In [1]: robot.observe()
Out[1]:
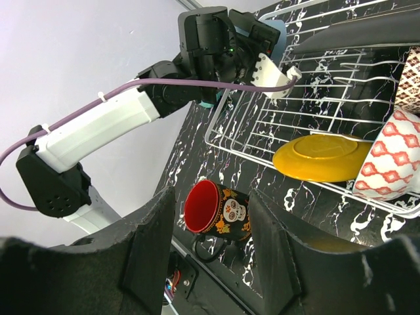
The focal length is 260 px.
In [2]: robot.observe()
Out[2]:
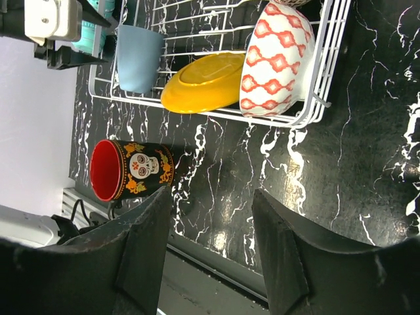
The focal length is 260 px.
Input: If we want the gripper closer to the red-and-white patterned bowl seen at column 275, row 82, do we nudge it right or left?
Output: Right
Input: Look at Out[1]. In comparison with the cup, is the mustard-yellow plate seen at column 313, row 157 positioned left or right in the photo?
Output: Right
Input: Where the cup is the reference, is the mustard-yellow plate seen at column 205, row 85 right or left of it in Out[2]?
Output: Right
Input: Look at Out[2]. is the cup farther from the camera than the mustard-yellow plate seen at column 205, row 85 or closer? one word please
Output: Farther
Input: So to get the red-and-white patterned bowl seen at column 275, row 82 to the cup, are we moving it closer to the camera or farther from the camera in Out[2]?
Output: Farther
